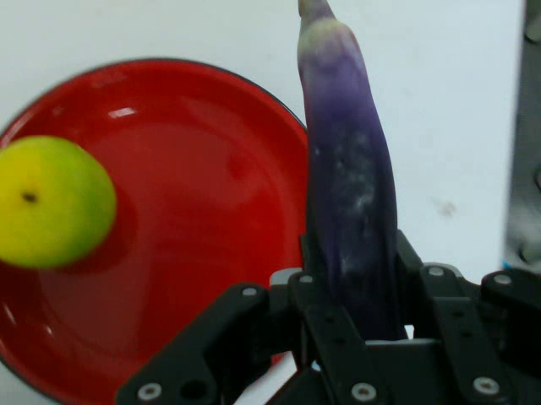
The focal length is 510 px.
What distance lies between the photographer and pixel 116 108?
0.368m

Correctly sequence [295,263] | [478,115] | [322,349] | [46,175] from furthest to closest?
[478,115]
[295,263]
[46,175]
[322,349]

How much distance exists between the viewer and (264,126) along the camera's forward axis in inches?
14.45

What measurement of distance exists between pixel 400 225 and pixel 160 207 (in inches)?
6.79

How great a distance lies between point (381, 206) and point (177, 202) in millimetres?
226

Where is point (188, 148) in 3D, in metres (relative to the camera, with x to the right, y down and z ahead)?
(-0.060, -0.039, 0.372)

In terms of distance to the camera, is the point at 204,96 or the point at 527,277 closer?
the point at 527,277

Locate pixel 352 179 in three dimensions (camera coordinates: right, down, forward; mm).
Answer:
(26, -7, 160)

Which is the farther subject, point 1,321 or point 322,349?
point 1,321

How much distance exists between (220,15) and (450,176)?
0.216 m

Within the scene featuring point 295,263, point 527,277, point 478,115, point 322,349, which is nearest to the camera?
point 322,349

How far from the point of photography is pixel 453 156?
1.271ft

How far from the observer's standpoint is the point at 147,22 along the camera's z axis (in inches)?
15.61

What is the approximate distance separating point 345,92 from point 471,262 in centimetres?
25.1

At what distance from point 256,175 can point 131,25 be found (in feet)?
0.504

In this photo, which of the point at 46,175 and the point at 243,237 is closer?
the point at 46,175

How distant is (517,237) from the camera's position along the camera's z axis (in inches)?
37.03

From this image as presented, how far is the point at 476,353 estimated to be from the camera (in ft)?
0.337

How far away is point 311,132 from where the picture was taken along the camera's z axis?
6.62 inches

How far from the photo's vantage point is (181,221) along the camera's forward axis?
360mm

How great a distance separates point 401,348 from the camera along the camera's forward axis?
4.60 inches

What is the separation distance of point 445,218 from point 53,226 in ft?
0.870

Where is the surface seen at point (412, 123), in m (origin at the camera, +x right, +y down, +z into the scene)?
(0.107, -0.060, 0.391)
